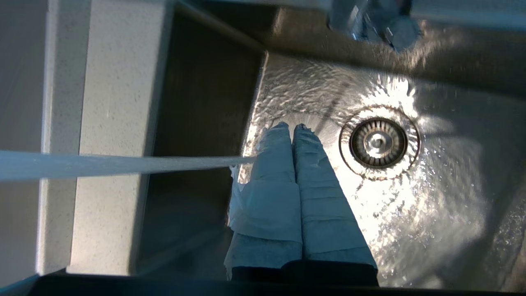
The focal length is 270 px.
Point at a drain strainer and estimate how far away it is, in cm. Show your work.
Pixel: (379, 138)
Edges: (348, 166), (410, 121)
Apparent size = sqrt((410 - 348)**2 + (166 - 121)**2) = 77 px
Physical size ~ 11.4 cm
Depth = focal length * physical size / apparent size = 270 * 11.4 / 77 = 40.0 cm
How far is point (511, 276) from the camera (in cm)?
34.0
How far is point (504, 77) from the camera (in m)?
0.29
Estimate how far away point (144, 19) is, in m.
0.33
